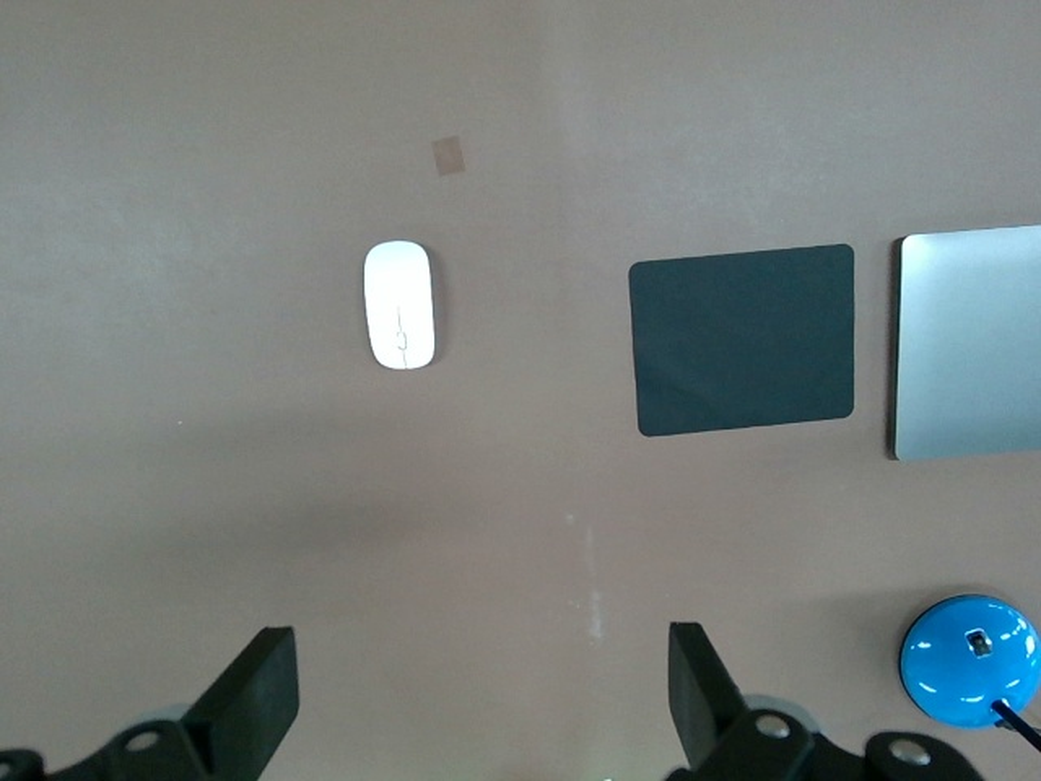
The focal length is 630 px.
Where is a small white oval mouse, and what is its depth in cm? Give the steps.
Location: (399, 293)
Edges: (395, 241), (403, 367)
Size in the image = sqrt((403 - 395)^2 + (367 - 241)^2) = 126 px
Actual size: about 11.3 cm
Distance from the camera = focal length * actual size / size in the image = 630 * 11.3 / 126 = 56.5 cm
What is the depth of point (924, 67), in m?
0.542
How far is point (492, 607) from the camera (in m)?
0.628
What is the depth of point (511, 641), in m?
0.635
